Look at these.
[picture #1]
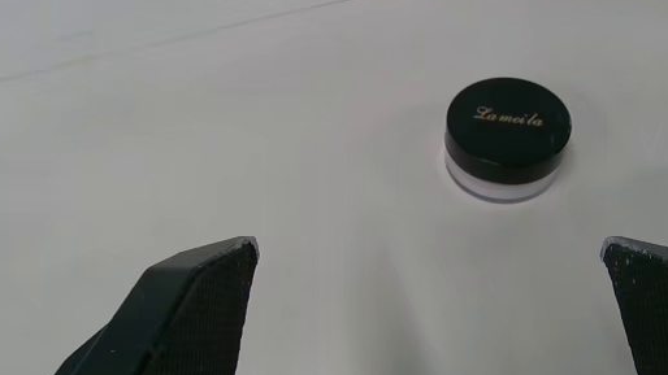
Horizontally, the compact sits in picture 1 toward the right.
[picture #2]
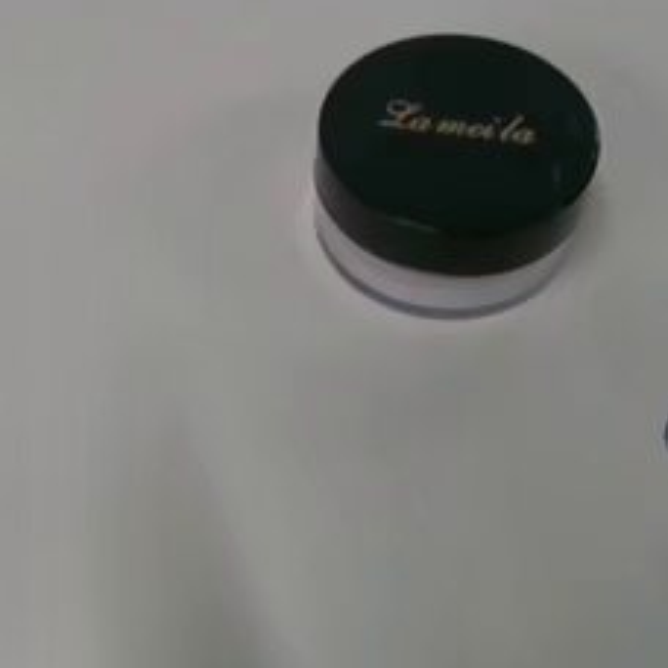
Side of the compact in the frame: right.
